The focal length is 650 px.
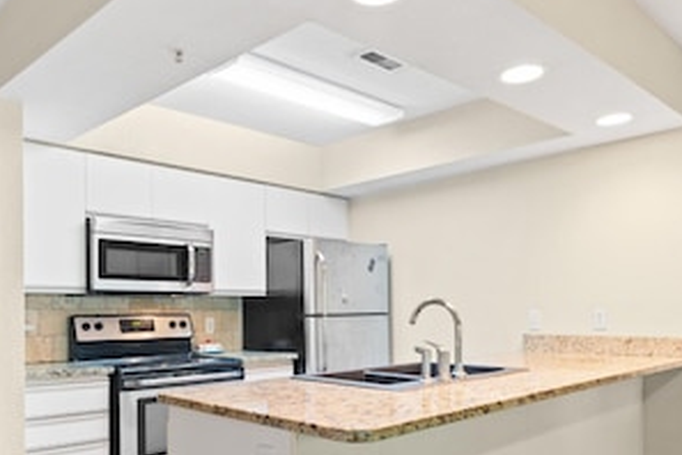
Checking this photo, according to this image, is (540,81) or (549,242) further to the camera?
(549,242)

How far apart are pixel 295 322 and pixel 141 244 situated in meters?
1.08

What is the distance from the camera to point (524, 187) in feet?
13.0

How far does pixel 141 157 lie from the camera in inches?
151

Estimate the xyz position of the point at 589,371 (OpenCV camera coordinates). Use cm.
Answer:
(102, 60, 261)

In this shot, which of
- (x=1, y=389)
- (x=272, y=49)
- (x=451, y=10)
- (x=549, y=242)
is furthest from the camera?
(x=549, y=242)

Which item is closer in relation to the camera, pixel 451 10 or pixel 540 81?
pixel 451 10

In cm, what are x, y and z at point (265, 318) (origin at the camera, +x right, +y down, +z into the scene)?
(-52, 64, 442)

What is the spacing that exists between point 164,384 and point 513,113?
2393 mm

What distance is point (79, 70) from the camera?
99.2 inches

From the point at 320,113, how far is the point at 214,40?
1.77 metres

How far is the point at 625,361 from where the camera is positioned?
3.07 m

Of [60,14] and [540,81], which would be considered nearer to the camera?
[60,14]

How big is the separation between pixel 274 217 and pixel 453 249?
48.5 inches

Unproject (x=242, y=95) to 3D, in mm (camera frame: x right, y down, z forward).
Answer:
(-543, -704, 3704)

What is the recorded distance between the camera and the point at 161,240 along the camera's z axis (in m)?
3.83

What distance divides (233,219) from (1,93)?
175 centimetres

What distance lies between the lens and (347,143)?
15.2ft

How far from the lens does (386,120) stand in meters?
4.21

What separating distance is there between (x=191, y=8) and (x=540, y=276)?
2.57m

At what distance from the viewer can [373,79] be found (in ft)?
11.5

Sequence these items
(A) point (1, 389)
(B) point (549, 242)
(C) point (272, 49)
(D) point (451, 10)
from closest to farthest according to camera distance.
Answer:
1. (D) point (451, 10)
2. (A) point (1, 389)
3. (C) point (272, 49)
4. (B) point (549, 242)

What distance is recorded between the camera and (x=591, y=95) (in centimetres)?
286
